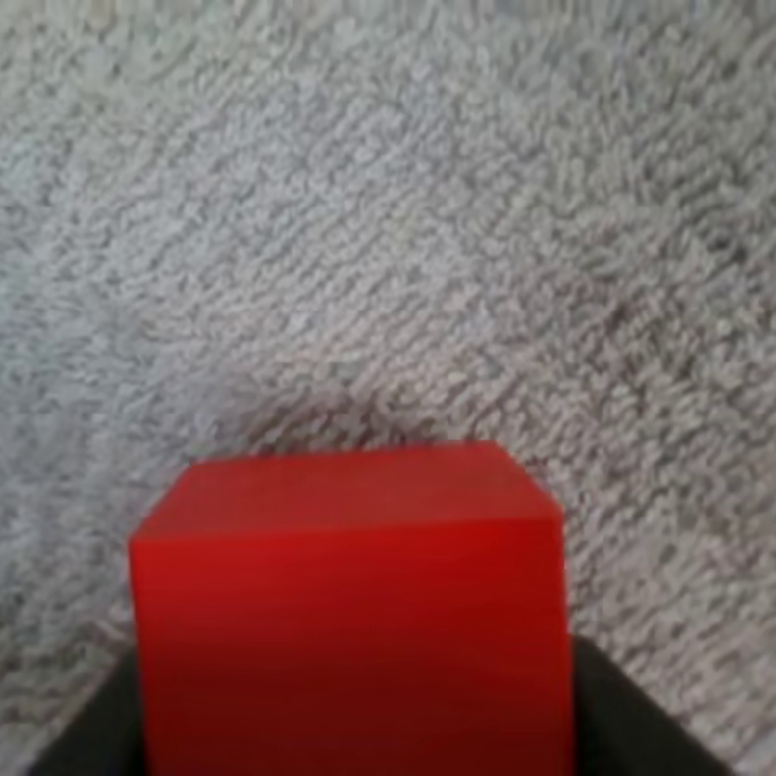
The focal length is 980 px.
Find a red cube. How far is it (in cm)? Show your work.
Location: (351, 613)
Endpoints: (137, 631), (565, 606)
Size in the image = sqrt((565 - 137)^2 + (631 - 606)^2) = 429 px
Real size: about 3.9 cm
Depth = focal length * real size / size in the image = 980 * 3.9 / 429 = 8.9 cm
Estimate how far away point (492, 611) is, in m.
0.09
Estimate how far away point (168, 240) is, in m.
0.13
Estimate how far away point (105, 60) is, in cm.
12.9
